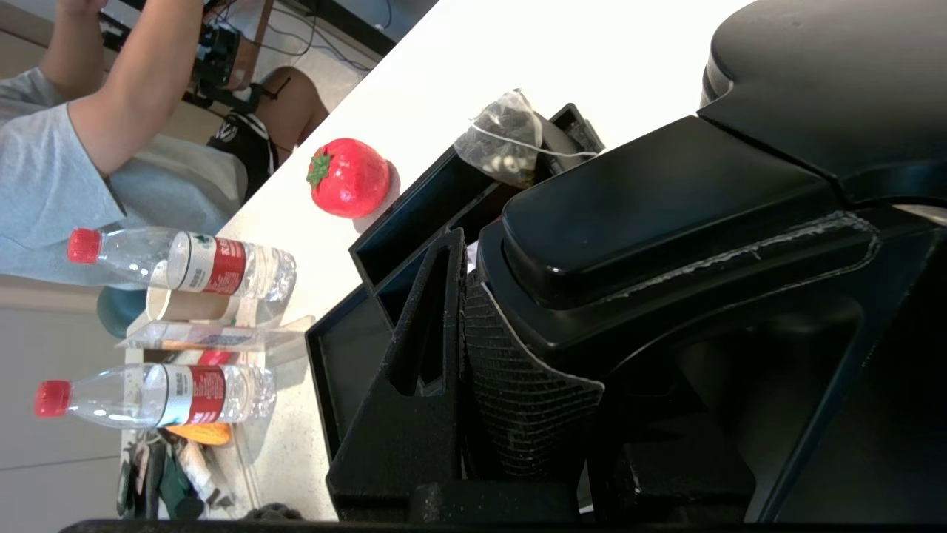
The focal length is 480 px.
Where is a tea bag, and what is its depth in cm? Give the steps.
Position in the image: (504, 140)
Endpoints: (479, 114), (534, 169)
Apparent size = √((534 − 479)² + (169 − 114)²) = 78 px
Actual size ≈ 4.4 cm
Distance = focal length × actual size / apparent size = 480 × 4.4 / 78 = 27.1 cm
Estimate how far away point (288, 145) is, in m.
1.289
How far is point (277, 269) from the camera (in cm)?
55.7
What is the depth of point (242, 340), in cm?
50.4
